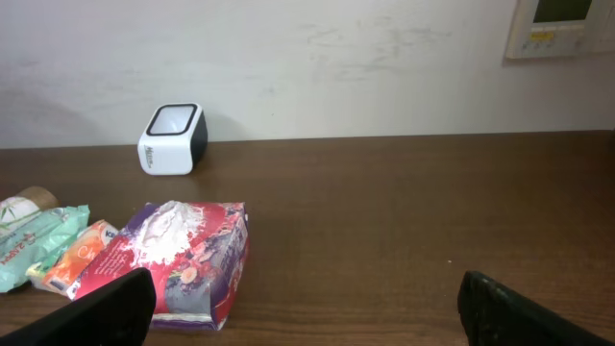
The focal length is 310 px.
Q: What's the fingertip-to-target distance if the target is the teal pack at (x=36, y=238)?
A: About 378 millimetres straight-line.
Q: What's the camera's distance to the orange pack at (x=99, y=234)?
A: Estimated at 315 millimetres.
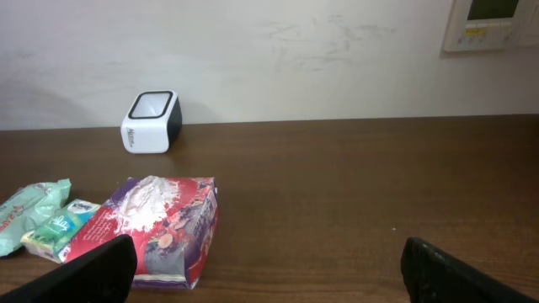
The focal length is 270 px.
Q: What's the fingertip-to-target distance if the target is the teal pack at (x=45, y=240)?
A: About 327 millimetres straight-line.
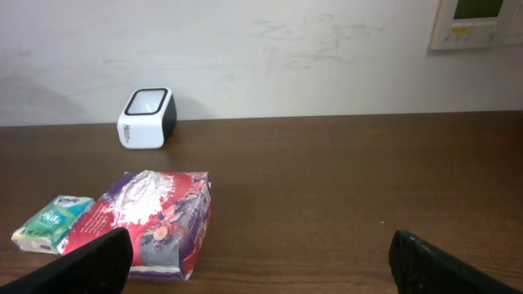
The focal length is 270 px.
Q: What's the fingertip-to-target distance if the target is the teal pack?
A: About 330 millimetres straight-line.
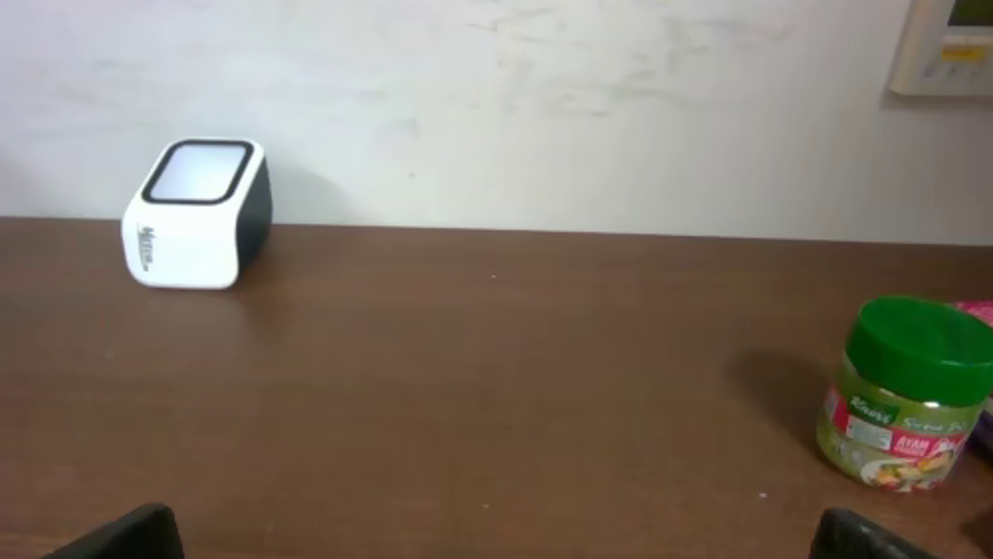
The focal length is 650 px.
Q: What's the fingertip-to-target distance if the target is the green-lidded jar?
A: About 282 millimetres straight-line.
